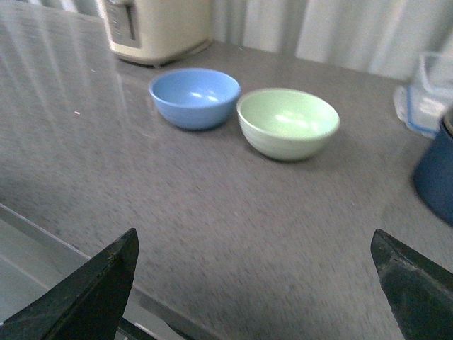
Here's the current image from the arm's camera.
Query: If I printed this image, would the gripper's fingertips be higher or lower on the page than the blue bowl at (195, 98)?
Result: Lower
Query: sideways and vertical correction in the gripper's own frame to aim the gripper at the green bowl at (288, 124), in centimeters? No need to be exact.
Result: Right 9cm / down 8cm
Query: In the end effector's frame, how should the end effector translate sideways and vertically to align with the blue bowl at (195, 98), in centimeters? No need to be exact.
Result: Left 6cm / down 6cm
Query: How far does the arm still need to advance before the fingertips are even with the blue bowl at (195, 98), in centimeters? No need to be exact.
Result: Approximately 40cm
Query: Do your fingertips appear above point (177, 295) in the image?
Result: Yes
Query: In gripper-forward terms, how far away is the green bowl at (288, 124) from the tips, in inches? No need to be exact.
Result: Approximately 13in
